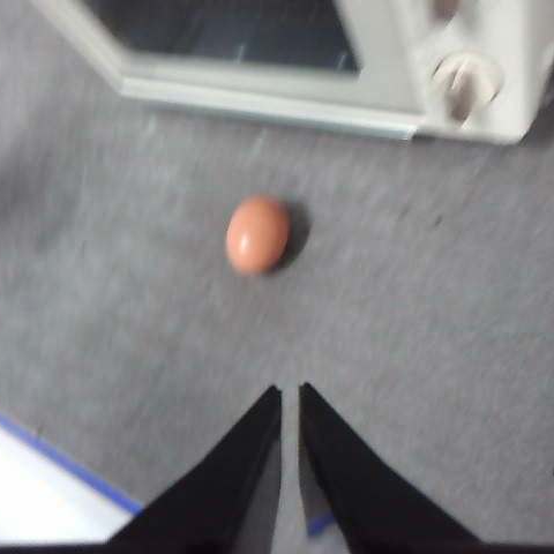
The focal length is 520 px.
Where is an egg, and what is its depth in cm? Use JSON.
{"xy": [257, 236], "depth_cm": 35.9}
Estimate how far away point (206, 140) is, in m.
0.461
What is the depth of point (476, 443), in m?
0.290
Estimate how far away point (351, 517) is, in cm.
7.0
